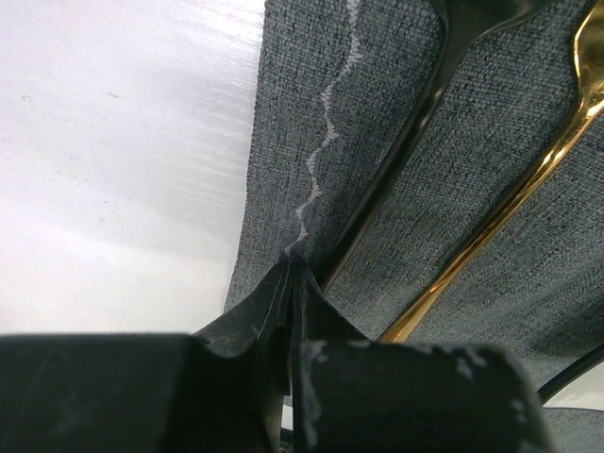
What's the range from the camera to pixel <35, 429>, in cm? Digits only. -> 3
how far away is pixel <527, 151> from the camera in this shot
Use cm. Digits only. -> 9
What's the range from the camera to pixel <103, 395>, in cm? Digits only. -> 3
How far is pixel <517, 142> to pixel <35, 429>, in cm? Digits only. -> 11
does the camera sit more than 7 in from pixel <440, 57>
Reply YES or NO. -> NO
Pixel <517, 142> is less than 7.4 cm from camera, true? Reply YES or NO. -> NO
